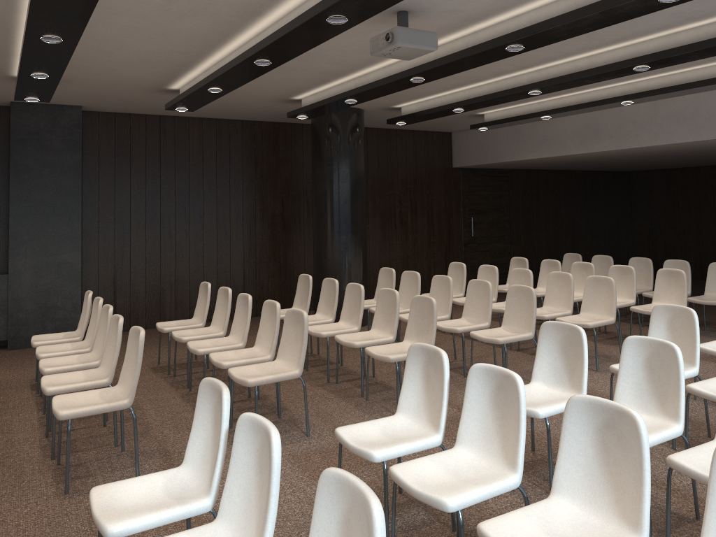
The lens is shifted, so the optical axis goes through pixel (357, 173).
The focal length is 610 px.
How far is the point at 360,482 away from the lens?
174cm

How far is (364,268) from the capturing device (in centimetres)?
888

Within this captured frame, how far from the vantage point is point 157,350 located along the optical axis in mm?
7512

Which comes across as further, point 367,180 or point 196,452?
point 367,180

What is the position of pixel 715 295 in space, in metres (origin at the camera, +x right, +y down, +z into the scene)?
(4.60, 1.56, 7.88)

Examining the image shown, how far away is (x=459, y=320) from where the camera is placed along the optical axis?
6.56 metres

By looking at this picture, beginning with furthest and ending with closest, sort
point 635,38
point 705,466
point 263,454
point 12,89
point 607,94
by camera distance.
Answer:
1. point 607,94
2. point 12,89
3. point 635,38
4. point 705,466
5. point 263,454

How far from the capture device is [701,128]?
778 centimetres

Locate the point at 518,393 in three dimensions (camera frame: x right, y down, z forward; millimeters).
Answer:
(737, 1008, 2815)

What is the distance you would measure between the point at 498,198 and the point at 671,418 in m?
9.38

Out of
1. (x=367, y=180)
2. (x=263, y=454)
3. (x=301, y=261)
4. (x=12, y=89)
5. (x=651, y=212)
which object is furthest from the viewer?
(x=651, y=212)

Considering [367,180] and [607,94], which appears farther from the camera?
[367,180]

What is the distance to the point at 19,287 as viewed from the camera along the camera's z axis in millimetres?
7783

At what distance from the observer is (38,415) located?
5154 mm

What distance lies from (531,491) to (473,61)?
328 cm

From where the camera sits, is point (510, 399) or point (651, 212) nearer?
point (510, 399)

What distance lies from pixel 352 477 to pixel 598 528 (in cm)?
115

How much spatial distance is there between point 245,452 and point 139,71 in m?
4.89

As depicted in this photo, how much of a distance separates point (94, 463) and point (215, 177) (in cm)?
578

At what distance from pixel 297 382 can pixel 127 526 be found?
3694mm

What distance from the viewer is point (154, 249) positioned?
9.04 m

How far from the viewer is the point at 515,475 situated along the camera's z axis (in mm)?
2726

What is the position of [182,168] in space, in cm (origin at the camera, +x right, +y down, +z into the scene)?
(-266, -9, 932)
